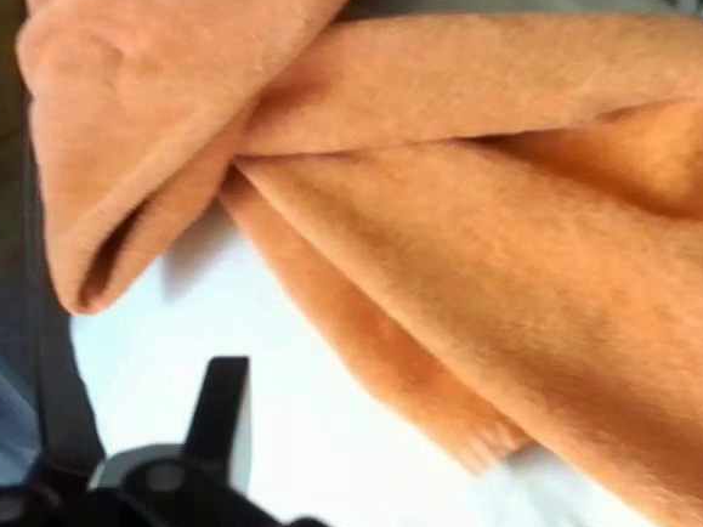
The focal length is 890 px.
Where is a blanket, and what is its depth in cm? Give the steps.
Location: (625, 238)
Edge pixels: (453, 456), (633, 15)
Apparent span = √((633 - 453)² + (456 - 15)²) = 476 px
Actual span ≈ 18.7 cm
Depth = focal length · actual span / apparent span = 890 · 18.7 / 476 = 35.0 cm
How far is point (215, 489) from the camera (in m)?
0.113
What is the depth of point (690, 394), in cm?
32.0
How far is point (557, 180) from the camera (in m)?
0.361
